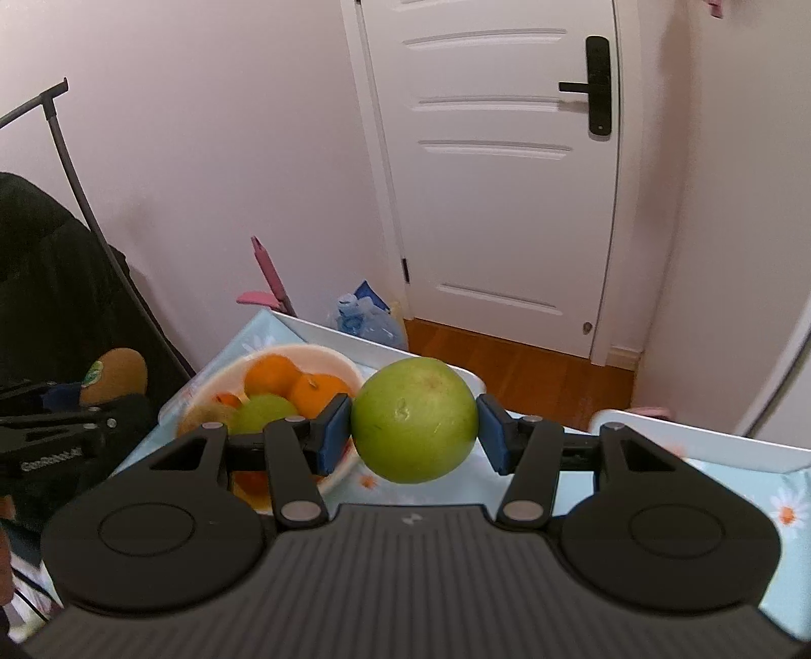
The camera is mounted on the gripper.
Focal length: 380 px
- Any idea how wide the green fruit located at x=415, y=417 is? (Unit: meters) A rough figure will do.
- 0.05 meters.
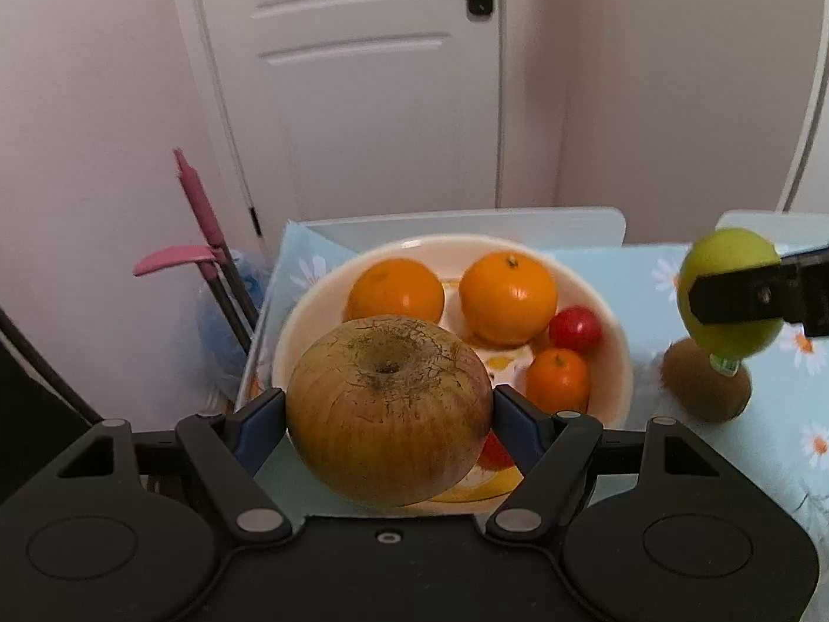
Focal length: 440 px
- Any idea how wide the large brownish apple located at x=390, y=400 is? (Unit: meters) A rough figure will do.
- 0.07 meters.
